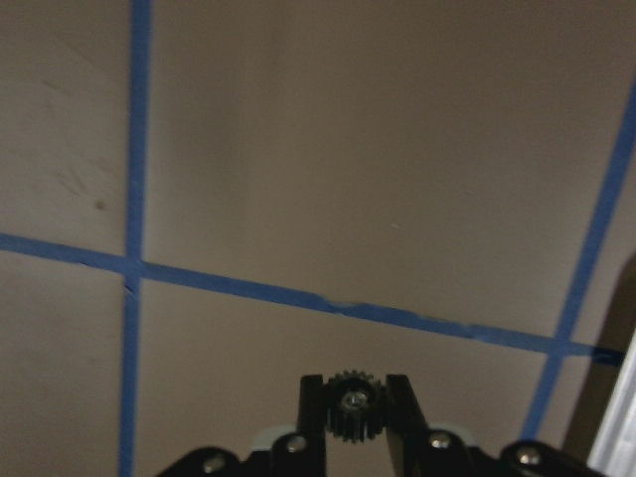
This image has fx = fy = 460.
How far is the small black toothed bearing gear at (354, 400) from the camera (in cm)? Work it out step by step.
Actual span: about 2.2 cm
Endpoints: (354, 370), (356, 441)
Apparent span = sqrt((356 - 354)^2 + (441 - 370)^2) = 71 px
Distance from the camera = focal length * actual span / apparent span = 460 * 2.2 / 71 = 14.3 cm
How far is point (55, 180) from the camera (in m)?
0.25
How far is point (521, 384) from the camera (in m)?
0.27
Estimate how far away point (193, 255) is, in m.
0.26
